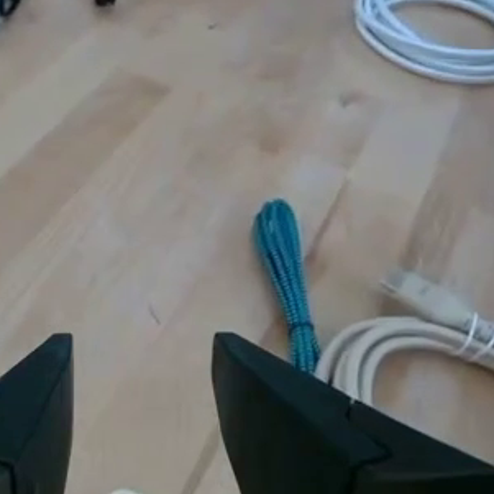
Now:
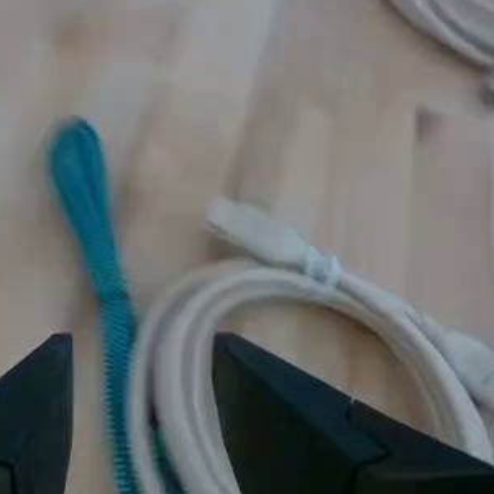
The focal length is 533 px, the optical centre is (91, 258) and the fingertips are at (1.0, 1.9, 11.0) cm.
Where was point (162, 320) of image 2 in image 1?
[336, 352]
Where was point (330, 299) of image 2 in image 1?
[489, 358]
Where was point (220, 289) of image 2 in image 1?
[385, 334]
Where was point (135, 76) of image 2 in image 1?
[325, 177]
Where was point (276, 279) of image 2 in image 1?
[437, 333]
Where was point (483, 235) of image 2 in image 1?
out of view
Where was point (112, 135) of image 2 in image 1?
[304, 216]
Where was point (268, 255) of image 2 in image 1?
[431, 314]
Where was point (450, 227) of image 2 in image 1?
out of view
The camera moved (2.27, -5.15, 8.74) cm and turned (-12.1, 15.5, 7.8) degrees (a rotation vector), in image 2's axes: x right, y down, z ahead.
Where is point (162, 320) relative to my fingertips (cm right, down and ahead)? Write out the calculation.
Match in image 1: (336, 352)
Lens distortion: small
Corrected for the turn = (336, 352) rotated by (12.1, -15.5, -7.8) degrees = (178, 214)
Parallax in y = 214 - 320 = -106 px
Pixels from centre = 214 - 258 = -44 px
Depth = (focal length × move down - pixels from centre × move ahead) / parallax = (533 × (-5.15) - (-44) × 8.74) / (-106) = (-2744.95 - (-384.56)) / (-106) = -2360.39 / (-106) = 22.3 cm
Right of the camera = (x - centre x) × depth / focal length = (162 - 91) × 22.3 / 533 = 3.0 cm
Down from the camera = (y - centre y) × depth / focal length = (320 - 258) × 22.3 / 533 = 2.6 cm
From the fingertips = (right, down, depth) - fingertips = (3.0, 2.6, 22.3) - (1.0, 1.9, 11.0) = (2.0, 0.7, 11.3) cm
Would closing now pinch that exact spot? no
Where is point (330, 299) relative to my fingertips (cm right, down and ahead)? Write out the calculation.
Match in image 1: (489, 358)
Lens distortion: small
Corrected for the turn = (489, 358) rotated by (12.1, -15.5, -7.8) degrees = (298, 200)
Parallax in y = 200 - 299 = -99 px
Pixels from centre = 200 - 258 = -58 px
Depth = (focal length × move down - pixels from centre × move ahead) / parallax = (533 × (-5.15) - (-58) × 8.74) / (-99) = (-2744.95 - (-506.92)) / (-99) = -2238.03 / (-99) = 22.6 cm
Right of the camera = (x - centre x) × depth / focal length = (330 - 91) × 22.6 / 533 = 10.1 cm
Down from the camera = (y - centre y) × depth / focal length = (299 - 258) × 22.6 / 533 = 1.7 cm
From the fingertips = (right, down, depth) - fingertips = (10.1, 1.7, 22.6) - (1.0, 1.9, 11.0) = (9.1, -0.2, 11.6) cm
Would closing now pinch that exact spot? no
